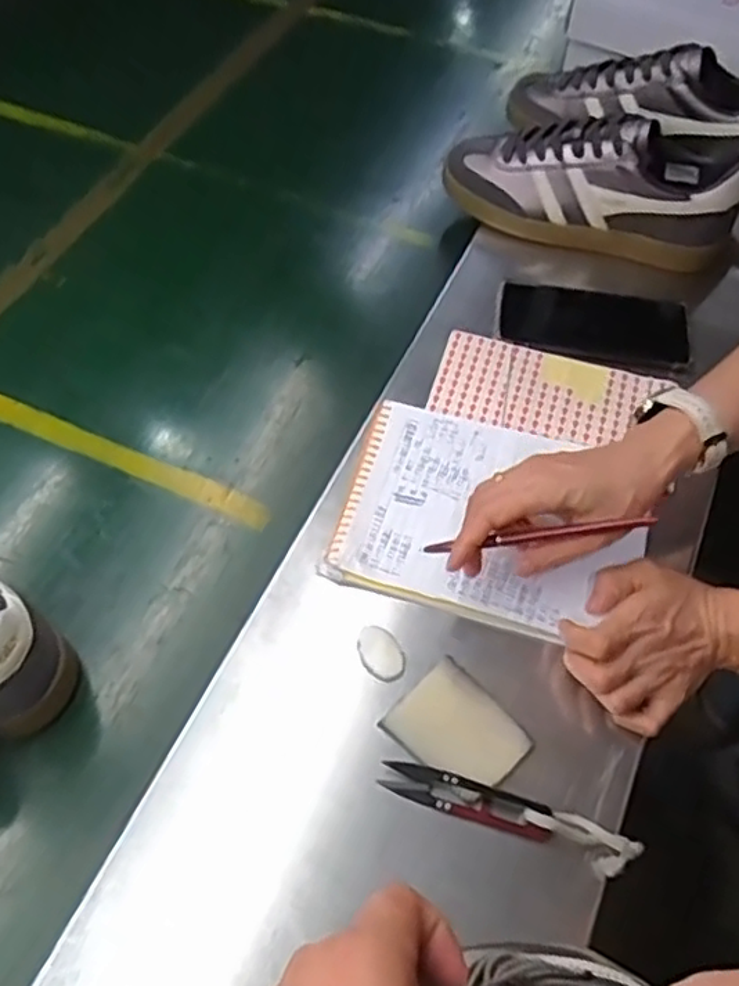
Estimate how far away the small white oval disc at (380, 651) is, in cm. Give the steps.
Edges: (381, 627), (381, 682)
Real size parallel to the image plane ≈ 3.6 cm
Apparent size = 682 − 627 = 55 px
Focal length ≈ 790 px
Distance from the camera = focal length × real size ÷ apparent size = 790 × 3.6 ÷ 55 = 51.7 cm
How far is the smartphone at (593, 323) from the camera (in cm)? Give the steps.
Edges: (498, 315), (689, 342)
Real size parallel to the image plane ≈ 16.7 cm
Apparent size = √((689 − 498)² + (342 − 315)²) = 193 px
Distance from the camera = focal length × real size ÷ apparent size = 790 × 16.7 ÷ 193 = 68.4 cm
